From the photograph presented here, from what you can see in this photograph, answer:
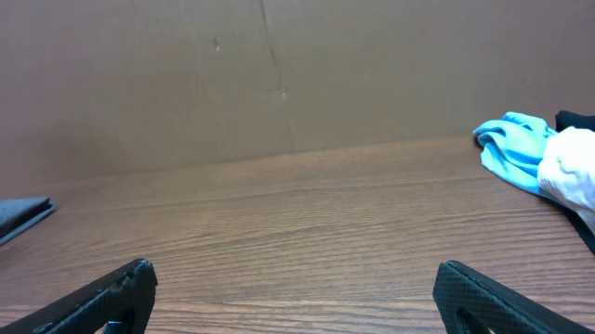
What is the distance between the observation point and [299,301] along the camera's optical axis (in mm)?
308

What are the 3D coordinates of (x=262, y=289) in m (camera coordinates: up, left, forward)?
(-0.137, 0.035, 0.330)

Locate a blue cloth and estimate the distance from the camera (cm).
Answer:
(511, 147), 42.3 cm

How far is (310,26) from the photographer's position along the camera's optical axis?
527 millimetres

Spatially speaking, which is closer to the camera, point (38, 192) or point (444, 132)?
point (444, 132)

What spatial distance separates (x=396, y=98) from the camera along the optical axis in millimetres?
572

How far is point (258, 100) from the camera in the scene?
23.68 inches

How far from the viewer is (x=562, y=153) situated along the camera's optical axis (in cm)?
34.6

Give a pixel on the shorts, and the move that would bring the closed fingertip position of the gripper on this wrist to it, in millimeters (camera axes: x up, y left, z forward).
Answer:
(22, 215), offset (-57, 497, 452)

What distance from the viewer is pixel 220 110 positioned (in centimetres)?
62.0

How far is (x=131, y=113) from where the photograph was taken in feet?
2.112

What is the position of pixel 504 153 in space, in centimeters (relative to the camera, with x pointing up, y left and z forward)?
(1.8, -30.3, 43.2)

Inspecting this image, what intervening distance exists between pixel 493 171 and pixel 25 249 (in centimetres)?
75.4

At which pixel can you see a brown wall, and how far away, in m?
(278, 75), 0.574 m

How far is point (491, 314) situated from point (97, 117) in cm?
77.0

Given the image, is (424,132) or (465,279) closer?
(465,279)

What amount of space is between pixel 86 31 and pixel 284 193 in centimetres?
48.8

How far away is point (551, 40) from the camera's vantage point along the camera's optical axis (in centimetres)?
50.2

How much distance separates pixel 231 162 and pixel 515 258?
0.522 metres

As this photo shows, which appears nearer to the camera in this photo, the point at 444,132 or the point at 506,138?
the point at 506,138
